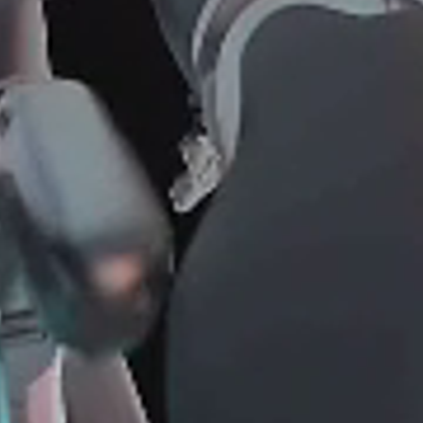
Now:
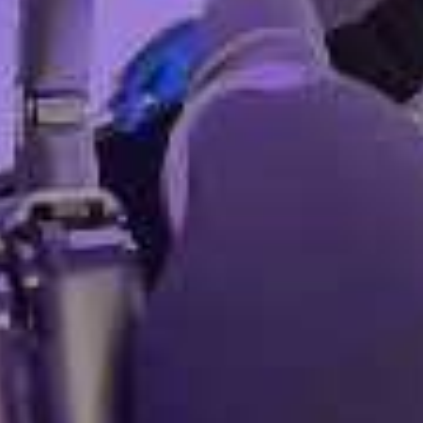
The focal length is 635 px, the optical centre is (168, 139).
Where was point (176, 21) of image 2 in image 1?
out of view
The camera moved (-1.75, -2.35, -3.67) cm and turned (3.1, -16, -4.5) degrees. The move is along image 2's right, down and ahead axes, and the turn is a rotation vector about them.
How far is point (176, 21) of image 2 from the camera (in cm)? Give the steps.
Same point in image 1: out of view, so can't triangulate
Depth by eye: about 36.1 cm
